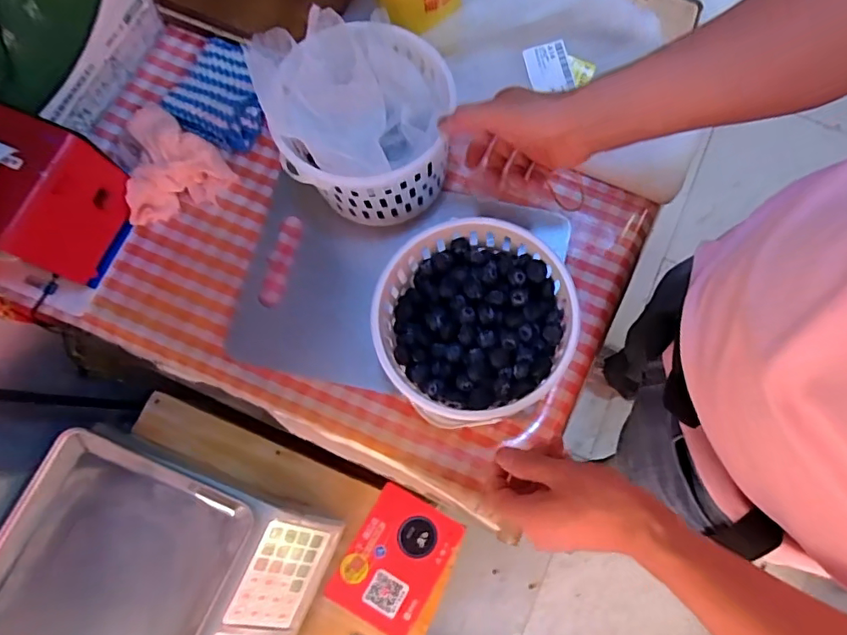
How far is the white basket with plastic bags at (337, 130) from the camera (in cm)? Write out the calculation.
Opposite edges: (364, 21), (364, 225)
True size ≈ 20.6 cm
Apparent size = 225 - 21 = 204 px
Focal length ≈ 530 px
Distance = focal length * true size / apparent size = 530 * 20.6 / 204 = 53.5 cm
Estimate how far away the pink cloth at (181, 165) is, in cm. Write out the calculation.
Opposite edges: (152, 103), (152, 224)
True size ≈ 13.4 cm
Apparent size = 224 - 103 = 121 px
Distance = focal length * true size / apparent size = 530 * 13.4 / 121 = 58.7 cm
